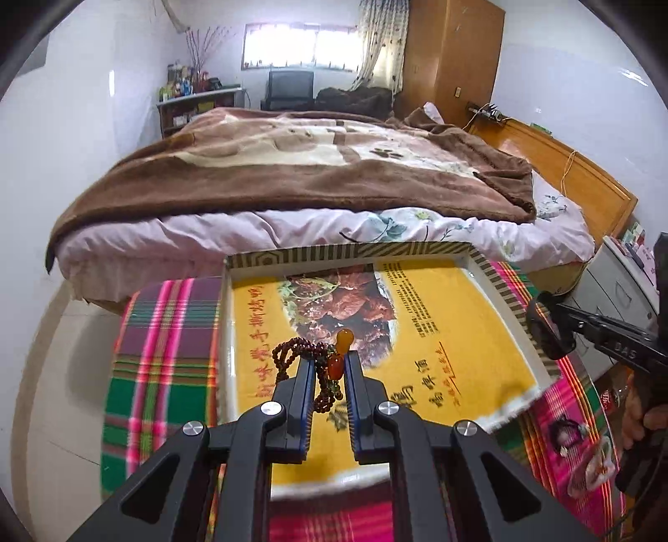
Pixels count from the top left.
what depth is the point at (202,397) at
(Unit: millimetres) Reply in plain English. The distance between the lens and the point at (202,397) is 184 millimetres.
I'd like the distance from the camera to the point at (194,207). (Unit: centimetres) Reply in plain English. The point at (194,207) appears at a camera distance of 43.9 centimetres.
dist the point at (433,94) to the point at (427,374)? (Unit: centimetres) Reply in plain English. The vector from the point at (433,94) to the point at (427,374) has a length of 210.1 centimetres.
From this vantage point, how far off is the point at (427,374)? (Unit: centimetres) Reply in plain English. The point at (427,374) lies at roughly 21.7 centimetres from the camera.
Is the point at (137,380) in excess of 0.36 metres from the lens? no
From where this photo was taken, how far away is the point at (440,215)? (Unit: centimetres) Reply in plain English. Measured from the camera, the point at (440,215) is 56.4 centimetres away.
